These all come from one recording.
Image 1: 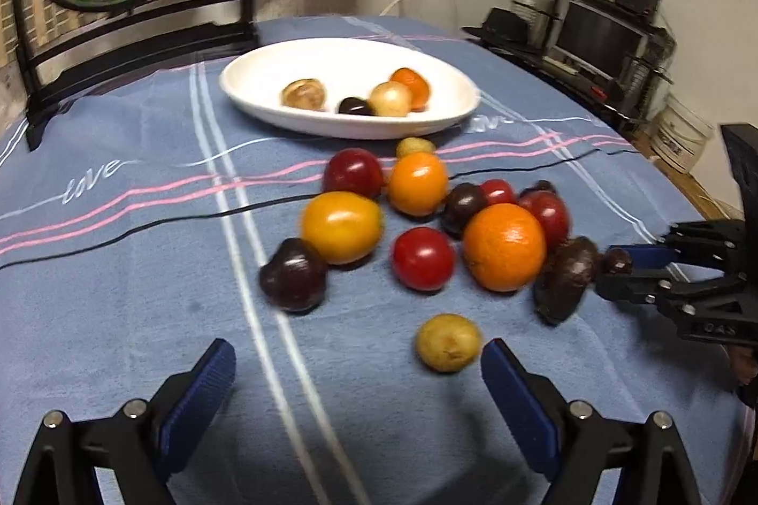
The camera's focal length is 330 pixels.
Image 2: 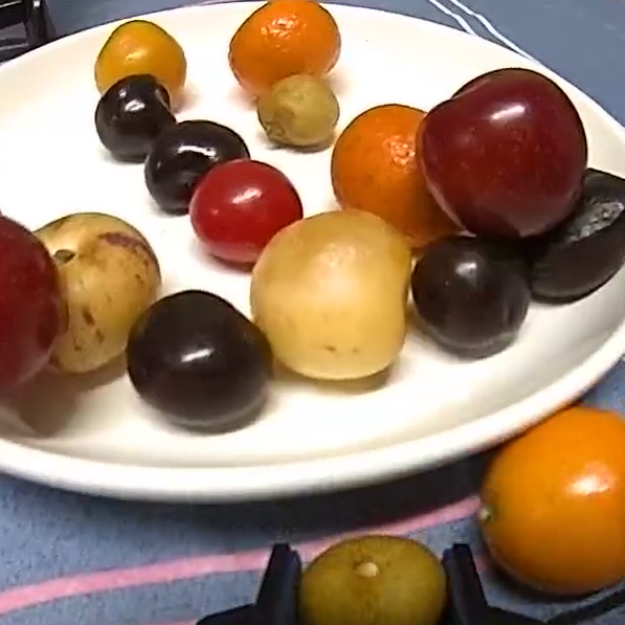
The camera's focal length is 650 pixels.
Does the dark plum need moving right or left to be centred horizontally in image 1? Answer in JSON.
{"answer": "left"}
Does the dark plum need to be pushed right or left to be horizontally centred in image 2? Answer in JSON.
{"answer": "right"}
